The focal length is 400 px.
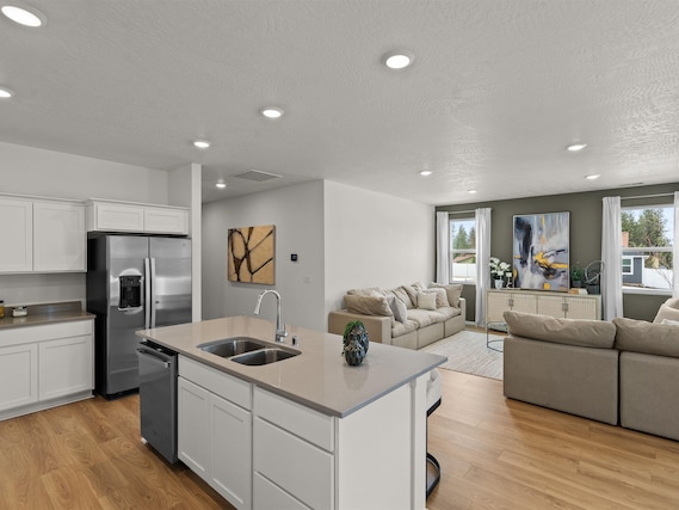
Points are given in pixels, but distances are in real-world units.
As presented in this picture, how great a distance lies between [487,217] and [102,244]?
241 inches

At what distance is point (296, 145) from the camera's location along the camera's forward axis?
385cm

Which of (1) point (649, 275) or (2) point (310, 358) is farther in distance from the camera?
(1) point (649, 275)

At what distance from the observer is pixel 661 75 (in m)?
2.39

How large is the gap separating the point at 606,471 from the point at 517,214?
5120 mm

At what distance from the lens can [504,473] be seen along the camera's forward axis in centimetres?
266

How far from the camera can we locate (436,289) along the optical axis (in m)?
6.98

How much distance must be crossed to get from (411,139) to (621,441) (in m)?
2.99

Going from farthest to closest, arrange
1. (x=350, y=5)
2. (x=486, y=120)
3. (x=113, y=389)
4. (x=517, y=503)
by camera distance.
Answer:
(x=113, y=389)
(x=486, y=120)
(x=517, y=503)
(x=350, y=5)

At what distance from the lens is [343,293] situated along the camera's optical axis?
5.75 meters

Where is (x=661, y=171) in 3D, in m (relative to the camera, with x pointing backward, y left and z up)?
(-4.76, -3.95, 1.02)

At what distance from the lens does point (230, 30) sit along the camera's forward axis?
6.78 ft

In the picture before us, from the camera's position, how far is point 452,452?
9.59 feet

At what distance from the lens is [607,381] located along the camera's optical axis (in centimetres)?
325

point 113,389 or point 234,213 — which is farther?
point 234,213

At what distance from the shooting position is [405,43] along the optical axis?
2126mm

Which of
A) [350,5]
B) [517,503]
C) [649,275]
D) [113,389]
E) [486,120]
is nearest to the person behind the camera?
[350,5]

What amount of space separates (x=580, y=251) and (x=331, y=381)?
5.97 meters

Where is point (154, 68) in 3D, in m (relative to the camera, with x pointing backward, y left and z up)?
(-2.44, 1.11, 1.12)

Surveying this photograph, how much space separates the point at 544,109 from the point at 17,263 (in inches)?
183

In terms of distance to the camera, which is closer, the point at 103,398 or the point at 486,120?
the point at 486,120

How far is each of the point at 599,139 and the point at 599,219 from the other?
10.5ft

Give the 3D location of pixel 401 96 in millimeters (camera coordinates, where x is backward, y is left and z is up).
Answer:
(-2735, -429, 1092)
